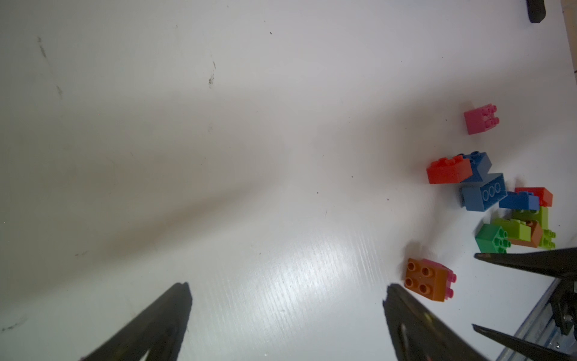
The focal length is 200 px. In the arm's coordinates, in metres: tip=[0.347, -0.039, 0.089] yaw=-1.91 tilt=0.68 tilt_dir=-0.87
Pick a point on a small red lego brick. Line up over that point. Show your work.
Small red lego brick: pixel (447, 171)
Spot straight below the gripper: (252, 255)
Offset right in the image ≈ 0.221 m
Offset up in the image ≈ 0.073 m
Image right, in the arm's axes = (cos(yaw), sin(yaw)) = (cos(-1.91), sin(-1.91)) = (-0.333, -0.943)
Image up, in the arm's axes = (-sin(yaw), cos(yaw)) = (0.943, -0.333)
Move = offset right · image right + offset up · image up = 0.221 · (-0.333, -0.943) + 0.073 · (0.943, -0.333) = (-0.005, -0.233) m
New position = tip + move = (0.347, -0.039) + (-0.005, -0.233) = (0.342, -0.272) m
Distance to move = √((-0.005)² + (-0.233)²) = 0.233 m
Lined up already (within 0.02 m)? 0.233 ≥ 0.02, so no
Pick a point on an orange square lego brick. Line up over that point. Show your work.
Orange square lego brick: pixel (425, 277)
Spot straight below the gripper: (252, 255)
Offset right in the image ≈ 0.184 m
Offset up in the image ≈ -0.036 m
Image right, in the arm's axes = (cos(yaw), sin(yaw)) = (cos(-1.91), sin(-1.91)) = (-0.333, -0.943)
Image up, in the arm's axes = (-sin(yaw), cos(yaw)) = (0.943, -0.333)
Move = offset right · image right + offset up · image up = 0.184 · (-0.333, -0.943) + (-0.036) · (0.943, -0.333) = (-0.095, -0.162) m
New position = tip + move = (0.347, -0.039) + (-0.095, -0.162) = (0.252, -0.201) m
Distance to move = √((-0.095)² + (-0.162)²) = 0.188 m
Lined up already (within 0.02 m)? 0.188 ≥ 0.02, so no
